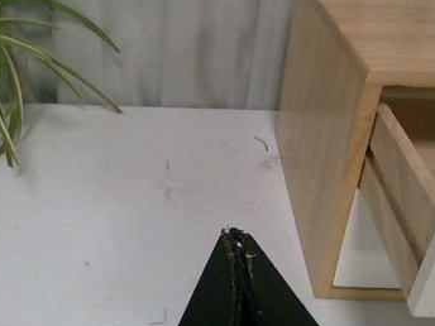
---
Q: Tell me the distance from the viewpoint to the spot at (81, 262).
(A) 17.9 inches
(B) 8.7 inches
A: A
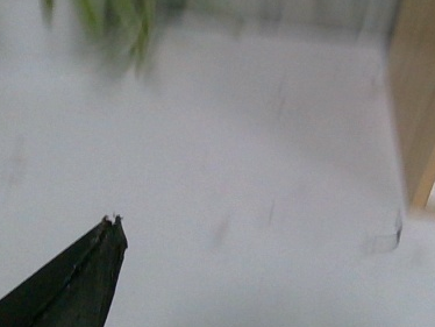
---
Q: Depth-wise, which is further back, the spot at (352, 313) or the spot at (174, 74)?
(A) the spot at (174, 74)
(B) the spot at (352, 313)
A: A
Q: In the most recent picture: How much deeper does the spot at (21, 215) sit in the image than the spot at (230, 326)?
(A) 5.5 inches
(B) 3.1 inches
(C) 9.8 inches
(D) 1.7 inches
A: B
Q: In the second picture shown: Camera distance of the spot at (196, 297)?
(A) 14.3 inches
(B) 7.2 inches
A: A
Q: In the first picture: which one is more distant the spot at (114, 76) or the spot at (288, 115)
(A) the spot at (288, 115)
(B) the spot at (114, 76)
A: B
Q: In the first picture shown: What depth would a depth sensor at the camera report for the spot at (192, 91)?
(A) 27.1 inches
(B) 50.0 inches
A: A
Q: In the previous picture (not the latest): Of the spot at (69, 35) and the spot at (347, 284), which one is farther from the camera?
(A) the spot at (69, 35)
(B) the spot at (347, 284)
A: A
